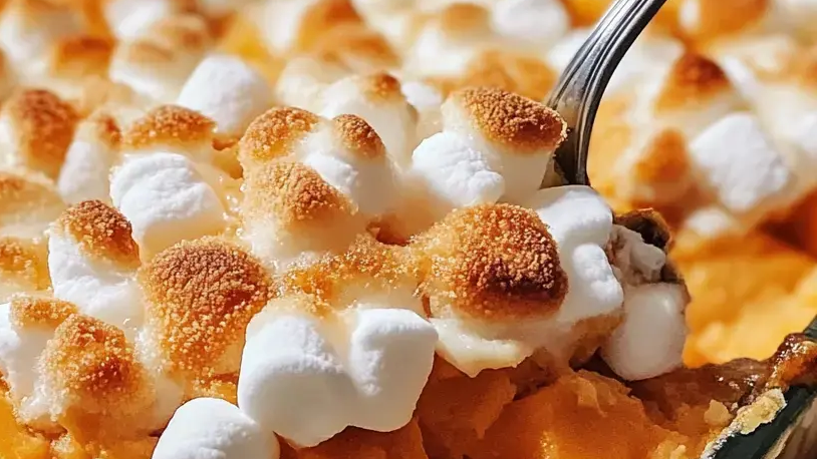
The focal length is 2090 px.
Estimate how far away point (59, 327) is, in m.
0.229
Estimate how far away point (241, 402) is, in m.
0.221
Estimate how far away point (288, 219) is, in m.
0.231
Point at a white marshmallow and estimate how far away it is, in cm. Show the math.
Position in the image: (294, 379)
Edge pixels: (259, 313), (326, 439)
Span in pixels = √((326 − 259)² + (439 − 313)²) = 143 px
Real span ≈ 1.5 cm
Depth = focal length × real span / span in pixels = 2090 × 1.5 / 143 = 21.9 cm
